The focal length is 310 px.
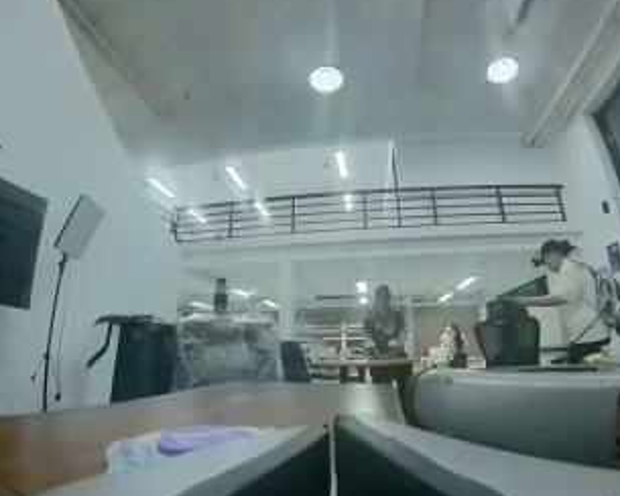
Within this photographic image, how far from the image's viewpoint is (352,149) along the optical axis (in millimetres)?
6303

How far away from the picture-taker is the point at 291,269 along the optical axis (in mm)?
5123

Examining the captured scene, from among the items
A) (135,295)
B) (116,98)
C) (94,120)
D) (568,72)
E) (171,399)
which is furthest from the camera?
(116,98)

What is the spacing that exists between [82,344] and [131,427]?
7.348 ft

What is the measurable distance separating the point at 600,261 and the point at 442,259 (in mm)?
2861

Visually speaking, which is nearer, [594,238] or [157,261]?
[157,261]

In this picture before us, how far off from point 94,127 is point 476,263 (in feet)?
19.559

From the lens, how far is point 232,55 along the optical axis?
4714mm

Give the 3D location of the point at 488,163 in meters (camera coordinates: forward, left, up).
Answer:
(5.560, -3.563, 1.755)

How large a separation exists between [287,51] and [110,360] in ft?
16.325

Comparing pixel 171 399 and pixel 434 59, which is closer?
pixel 171 399

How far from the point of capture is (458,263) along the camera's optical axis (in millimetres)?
5302

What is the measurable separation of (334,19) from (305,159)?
9.753 ft

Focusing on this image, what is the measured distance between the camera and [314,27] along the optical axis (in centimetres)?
427.4

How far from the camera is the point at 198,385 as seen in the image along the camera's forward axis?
148.9cm

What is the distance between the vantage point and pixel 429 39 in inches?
167.15

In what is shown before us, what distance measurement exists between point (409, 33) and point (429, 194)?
2791mm

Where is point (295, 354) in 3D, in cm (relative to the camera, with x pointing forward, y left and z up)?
(252.3, 12.7, -91.1)

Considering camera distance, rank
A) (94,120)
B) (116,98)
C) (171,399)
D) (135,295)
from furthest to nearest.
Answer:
(116,98), (135,295), (94,120), (171,399)

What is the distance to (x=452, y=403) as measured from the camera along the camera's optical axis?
0.087m

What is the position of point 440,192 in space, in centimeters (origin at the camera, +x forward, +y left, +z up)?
(547.3, -242.8, 108.0)

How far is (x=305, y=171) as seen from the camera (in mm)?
6939

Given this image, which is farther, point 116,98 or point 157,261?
point 116,98
